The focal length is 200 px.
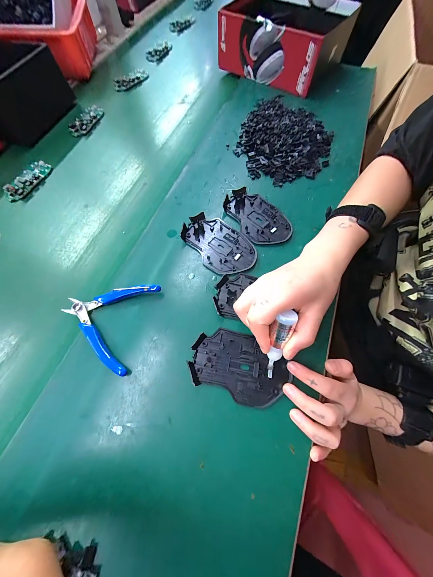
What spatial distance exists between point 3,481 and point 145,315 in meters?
0.21

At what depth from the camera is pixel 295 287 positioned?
0.626ft

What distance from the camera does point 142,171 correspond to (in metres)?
0.38

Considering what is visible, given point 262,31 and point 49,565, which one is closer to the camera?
point 49,565

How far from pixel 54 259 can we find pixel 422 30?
977 millimetres

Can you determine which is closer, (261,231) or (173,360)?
(173,360)

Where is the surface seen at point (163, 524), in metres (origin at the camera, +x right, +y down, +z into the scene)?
(-0.050, 0.222, 0.191)

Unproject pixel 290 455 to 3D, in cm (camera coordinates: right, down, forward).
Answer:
(7.7, 17.3, 21.0)

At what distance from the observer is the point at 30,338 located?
0.27 m

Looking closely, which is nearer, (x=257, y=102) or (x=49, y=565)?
(x=49, y=565)

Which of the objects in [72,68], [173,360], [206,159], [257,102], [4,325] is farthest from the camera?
[72,68]

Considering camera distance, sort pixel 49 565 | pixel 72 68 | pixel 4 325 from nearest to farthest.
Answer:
pixel 49 565
pixel 4 325
pixel 72 68

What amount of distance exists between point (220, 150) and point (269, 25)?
324 mm

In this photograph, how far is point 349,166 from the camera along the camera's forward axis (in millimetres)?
365

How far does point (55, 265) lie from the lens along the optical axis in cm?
31.0

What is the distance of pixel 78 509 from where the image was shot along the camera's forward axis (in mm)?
195

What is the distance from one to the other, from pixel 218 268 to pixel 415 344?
262mm

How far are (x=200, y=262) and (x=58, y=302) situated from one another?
0.680ft

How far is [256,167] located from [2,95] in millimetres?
456

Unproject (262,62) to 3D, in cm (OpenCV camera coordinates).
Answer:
(10.3, -50.6, 45.4)

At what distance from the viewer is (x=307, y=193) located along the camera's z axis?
0.35m

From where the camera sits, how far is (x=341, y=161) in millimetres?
373

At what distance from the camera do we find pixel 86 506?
0.642 ft
